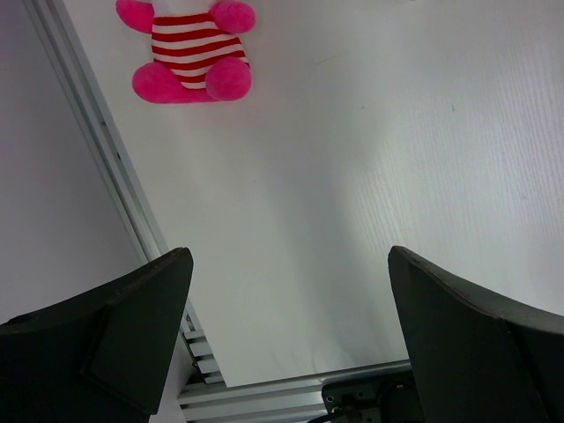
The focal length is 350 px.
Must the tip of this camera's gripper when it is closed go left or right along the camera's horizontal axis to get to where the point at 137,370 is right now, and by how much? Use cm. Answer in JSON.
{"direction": "left", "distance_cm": 4.4}

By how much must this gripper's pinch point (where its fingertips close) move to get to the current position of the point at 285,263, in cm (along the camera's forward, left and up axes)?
(25.8, 0.2, -4.2)

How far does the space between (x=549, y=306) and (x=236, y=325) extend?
1.183 feet

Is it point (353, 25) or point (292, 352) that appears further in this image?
point (292, 352)

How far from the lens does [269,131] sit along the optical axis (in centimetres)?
36.7

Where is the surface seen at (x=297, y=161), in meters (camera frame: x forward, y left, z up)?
(0.372, -0.012, 0.054)

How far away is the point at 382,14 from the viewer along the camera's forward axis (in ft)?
1.051

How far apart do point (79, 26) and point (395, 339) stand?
1.650ft

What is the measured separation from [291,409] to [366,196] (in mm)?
309

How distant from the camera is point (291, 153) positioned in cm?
37.0

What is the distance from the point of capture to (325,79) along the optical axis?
344 mm

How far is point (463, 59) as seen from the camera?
1.049 feet

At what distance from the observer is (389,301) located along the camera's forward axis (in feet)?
1.310

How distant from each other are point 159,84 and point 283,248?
0.214 m

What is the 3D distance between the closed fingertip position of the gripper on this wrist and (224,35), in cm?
23.6

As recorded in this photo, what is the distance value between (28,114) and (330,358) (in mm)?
454

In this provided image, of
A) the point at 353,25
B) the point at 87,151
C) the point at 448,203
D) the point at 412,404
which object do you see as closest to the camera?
the point at 353,25

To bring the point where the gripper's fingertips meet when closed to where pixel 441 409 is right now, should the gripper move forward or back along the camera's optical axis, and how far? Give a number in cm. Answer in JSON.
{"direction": "back", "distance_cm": 5.2}

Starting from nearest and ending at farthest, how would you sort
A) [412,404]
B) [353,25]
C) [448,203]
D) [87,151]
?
[353,25] → [448,203] → [412,404] → [87,151]

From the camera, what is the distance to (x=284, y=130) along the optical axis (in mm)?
365

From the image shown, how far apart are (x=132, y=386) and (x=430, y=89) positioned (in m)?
0.342

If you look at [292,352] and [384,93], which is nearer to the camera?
[384,93]

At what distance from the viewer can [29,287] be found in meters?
0.336

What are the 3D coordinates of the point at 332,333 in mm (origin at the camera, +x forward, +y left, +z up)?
(423, -57, -150)

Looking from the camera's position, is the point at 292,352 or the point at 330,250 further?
the point at 292,352

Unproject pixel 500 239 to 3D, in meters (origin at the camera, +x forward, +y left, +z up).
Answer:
(0.359, -0.225, -0.029)

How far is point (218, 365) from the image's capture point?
464 mm
